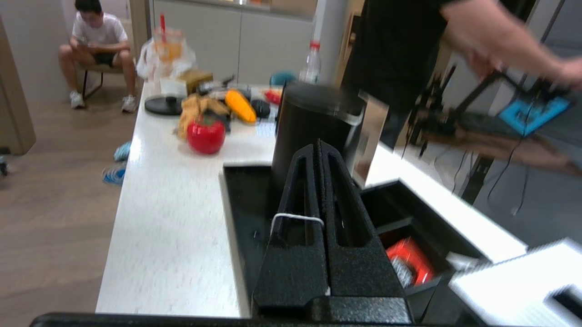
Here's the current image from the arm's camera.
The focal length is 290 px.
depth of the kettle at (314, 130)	1.2 ft
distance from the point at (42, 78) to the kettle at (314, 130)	10.8 ft
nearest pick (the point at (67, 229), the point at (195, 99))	the point at (195, 99)
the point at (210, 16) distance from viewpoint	5.9 ft
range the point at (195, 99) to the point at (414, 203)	1.8 ft
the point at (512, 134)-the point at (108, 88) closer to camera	the point at (512, 134)
